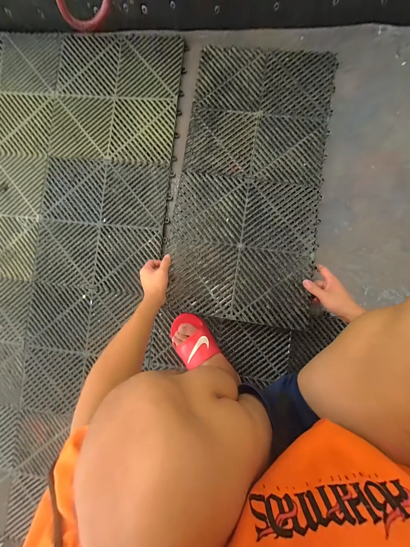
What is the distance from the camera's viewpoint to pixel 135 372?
37.8cm

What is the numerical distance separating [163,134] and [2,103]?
1.799 feet

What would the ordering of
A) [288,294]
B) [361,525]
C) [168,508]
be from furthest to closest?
[288,294] > [361,525] > [168,508]

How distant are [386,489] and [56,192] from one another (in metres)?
0.906

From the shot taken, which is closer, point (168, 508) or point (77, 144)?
point (168, 508)

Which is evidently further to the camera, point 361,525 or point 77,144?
point 77,144

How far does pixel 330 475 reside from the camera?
0.691 feet

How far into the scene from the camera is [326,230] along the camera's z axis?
584 mm

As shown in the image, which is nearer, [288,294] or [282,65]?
[288,294]

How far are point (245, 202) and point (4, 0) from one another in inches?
36.32

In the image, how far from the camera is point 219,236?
564 millimetres

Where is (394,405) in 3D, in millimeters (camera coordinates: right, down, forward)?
(220, 153, 239)

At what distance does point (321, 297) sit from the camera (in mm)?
491

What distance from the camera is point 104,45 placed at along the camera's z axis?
651 millimetres

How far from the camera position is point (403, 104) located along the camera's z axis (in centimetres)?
58.1

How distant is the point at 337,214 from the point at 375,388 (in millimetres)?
487

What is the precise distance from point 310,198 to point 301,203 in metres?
0.028

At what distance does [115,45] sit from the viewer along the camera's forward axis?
64.9 cm

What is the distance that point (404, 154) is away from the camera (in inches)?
23.08

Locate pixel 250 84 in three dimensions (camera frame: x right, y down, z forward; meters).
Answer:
(0.136, -0.562, 0.612)

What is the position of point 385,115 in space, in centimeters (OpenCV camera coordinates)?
(50.8, -44.2, 57.9)

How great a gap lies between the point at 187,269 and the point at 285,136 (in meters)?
0.480

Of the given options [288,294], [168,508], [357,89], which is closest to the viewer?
[168,508]
